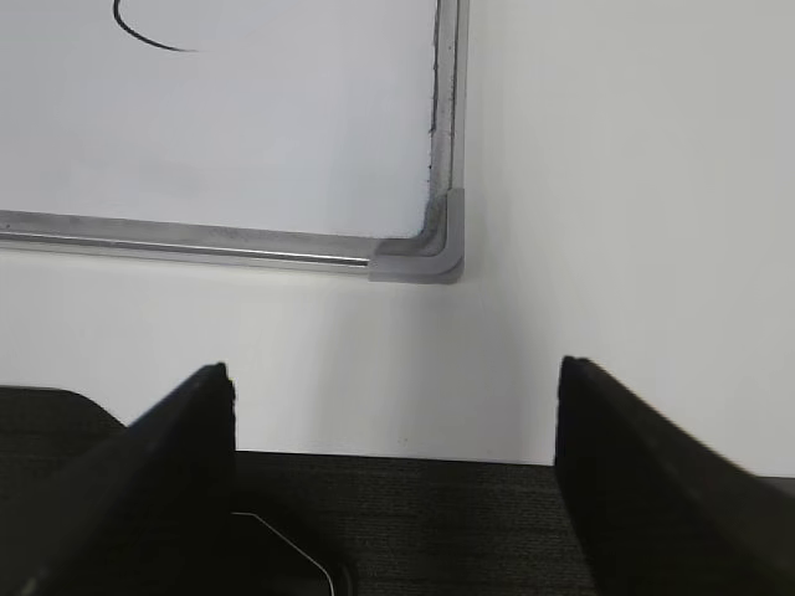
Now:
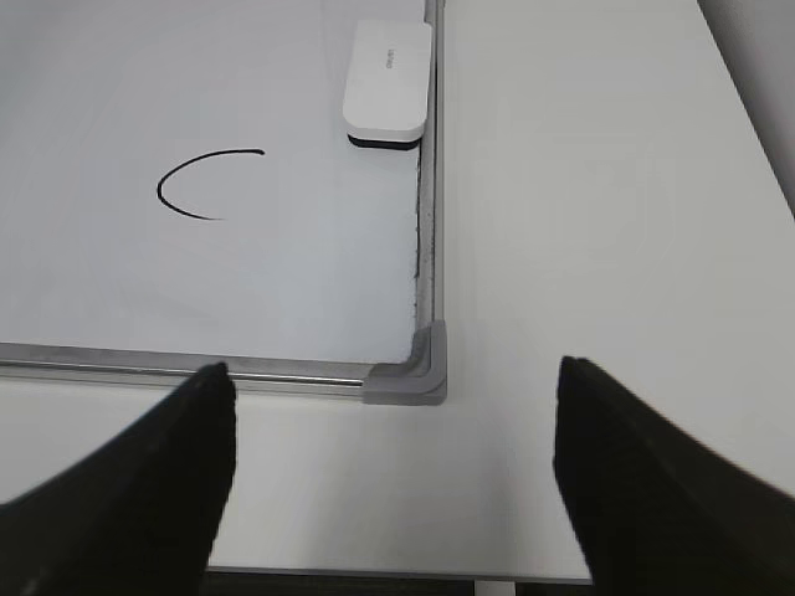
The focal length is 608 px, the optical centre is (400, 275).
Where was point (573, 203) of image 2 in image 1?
[627, 30]
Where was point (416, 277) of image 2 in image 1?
[432, 131]
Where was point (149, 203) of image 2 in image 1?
[104, 28]
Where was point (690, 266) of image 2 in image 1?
[760, 116]
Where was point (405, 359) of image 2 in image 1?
[416, 233]
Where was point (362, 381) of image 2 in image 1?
[367, 260]
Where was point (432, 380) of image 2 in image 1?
[447, 260]
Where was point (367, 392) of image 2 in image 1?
[372, 272]
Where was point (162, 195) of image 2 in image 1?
[120, 17]
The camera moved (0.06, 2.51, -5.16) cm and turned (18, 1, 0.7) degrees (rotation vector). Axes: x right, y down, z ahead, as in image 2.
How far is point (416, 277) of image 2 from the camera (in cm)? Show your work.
In image 1: (432, 131)
Lens distortion: small
With the camera's turn undone = (432, 131) rotated by (-18, -1, -0.7) degrees = (420, 324)
Disparity in y = 324 - 277 = 47 px
Pixels from centre = 324 - 275 = 49 px
Depth = (focal length * move down - pixels from centre * move ahead) / disparity = (608 * 2.51 - 49 * (-5.16)) / 47 = (1526.08 - (-252.84)) / 47 = 1778.92 / 47 = 37.8 cm
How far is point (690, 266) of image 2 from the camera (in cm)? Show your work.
In image 1: (760, 116)
Lens distortion: small
With the camera's turn undone = (760, 116) rotated by (-18, -1, -0.7) degrees = (734, 307)
Disparity in x = 734 - 690 = 44 px
Pixels from centre = 734 - 400 = 334 px
Depth = (focal length * move right - pixels from centre * move ahead) / disparity = (608 * 0.06 - 334 * (-5.16)) / 44 = (36.48 - (-1723.44)) / 44 = 1759.92 / 44 = 40.0 cm
